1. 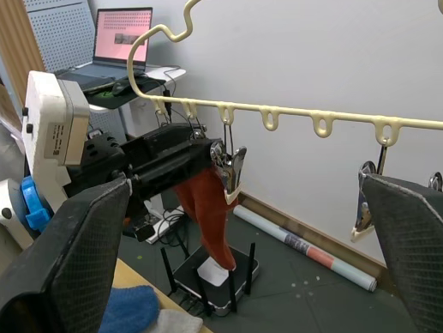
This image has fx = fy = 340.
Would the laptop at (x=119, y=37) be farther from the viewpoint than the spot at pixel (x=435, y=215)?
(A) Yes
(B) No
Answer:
A
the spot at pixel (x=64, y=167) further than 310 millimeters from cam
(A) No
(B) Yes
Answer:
A
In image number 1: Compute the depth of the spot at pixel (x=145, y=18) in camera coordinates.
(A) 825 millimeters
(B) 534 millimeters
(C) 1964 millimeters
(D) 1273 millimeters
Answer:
D
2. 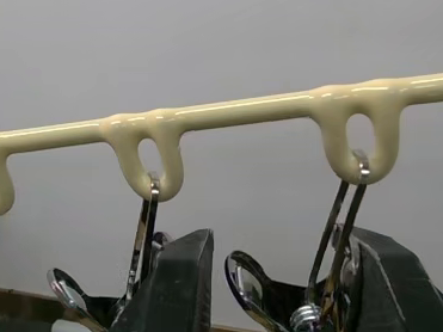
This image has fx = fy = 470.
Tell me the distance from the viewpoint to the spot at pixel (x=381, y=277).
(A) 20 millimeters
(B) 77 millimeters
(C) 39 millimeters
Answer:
B
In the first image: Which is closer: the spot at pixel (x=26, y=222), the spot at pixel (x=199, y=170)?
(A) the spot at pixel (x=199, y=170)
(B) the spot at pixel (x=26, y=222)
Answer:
B
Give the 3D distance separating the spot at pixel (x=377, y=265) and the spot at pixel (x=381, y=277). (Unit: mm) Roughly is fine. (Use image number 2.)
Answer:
3 millimeters.
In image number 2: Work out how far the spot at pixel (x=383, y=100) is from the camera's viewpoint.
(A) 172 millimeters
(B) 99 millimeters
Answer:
B
